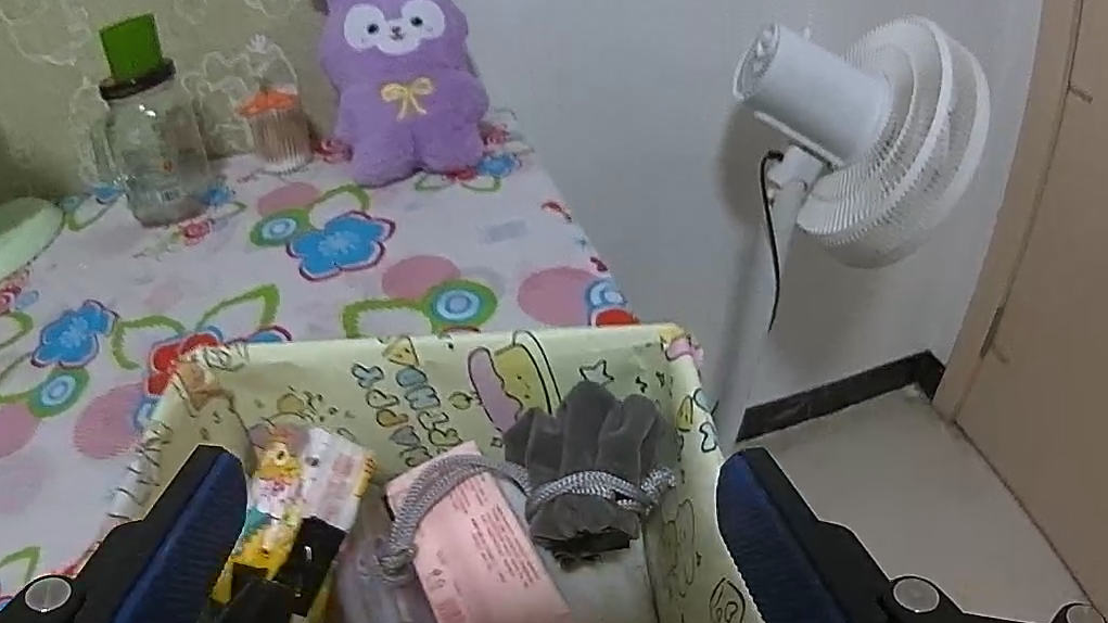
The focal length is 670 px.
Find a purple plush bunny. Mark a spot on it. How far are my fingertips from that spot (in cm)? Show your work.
Where the fingertips would meet: pixel (485, 460), depth ≈ 12.9 cm
Purple plush bunny: pixel (405, 75), depth ≈ 55.5 cm
Forward = object depth - fingertip depth = 55.5 - 12.9 = 42.6 cm
Right of the fingertips ≈ -6.5 cm
Down from the fingertips ≈ -20.8 cm
Distance = sqrt(forward^2 + right^2 + down^2) = sqrt(42.6^2 + (-6.5)^2 + (-20.8)^2) = 47.9 cm
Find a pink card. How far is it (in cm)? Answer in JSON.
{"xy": [486, 563], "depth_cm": 20.2}
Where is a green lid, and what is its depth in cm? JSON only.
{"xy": [132, 49], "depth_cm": 48.7}
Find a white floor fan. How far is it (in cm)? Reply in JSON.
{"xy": [866, 140], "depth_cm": 59.2}
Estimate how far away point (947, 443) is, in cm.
108.5
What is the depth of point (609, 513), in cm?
19.7
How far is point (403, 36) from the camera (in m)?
0.56
